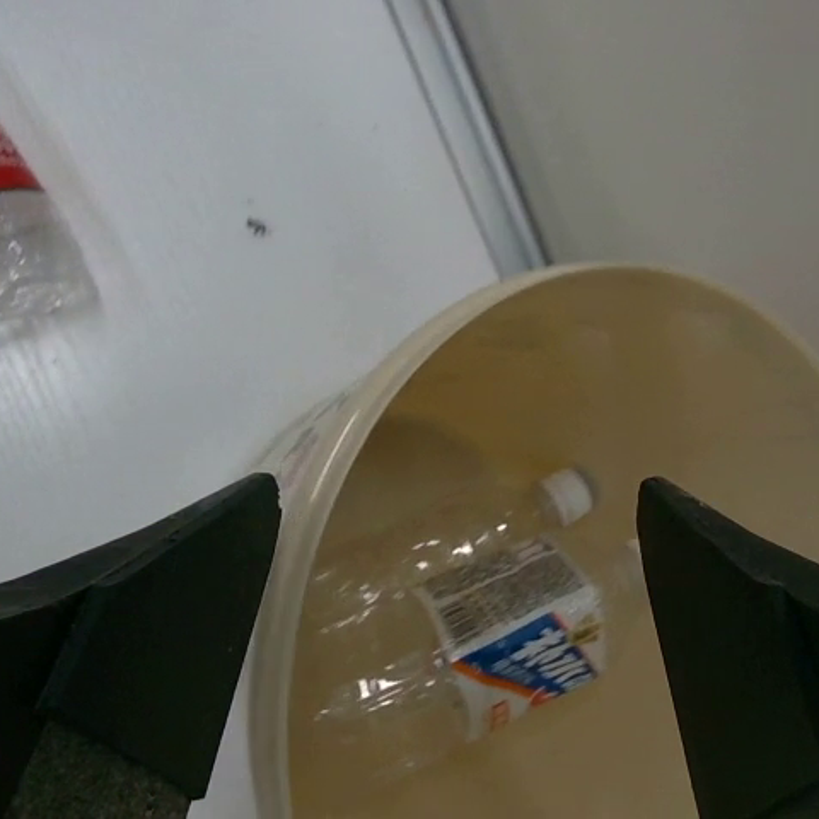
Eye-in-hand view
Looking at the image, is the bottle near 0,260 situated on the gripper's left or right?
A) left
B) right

A

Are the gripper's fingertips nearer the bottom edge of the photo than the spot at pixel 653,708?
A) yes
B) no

B

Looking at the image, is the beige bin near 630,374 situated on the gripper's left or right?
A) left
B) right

B

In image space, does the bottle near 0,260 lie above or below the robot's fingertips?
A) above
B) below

A

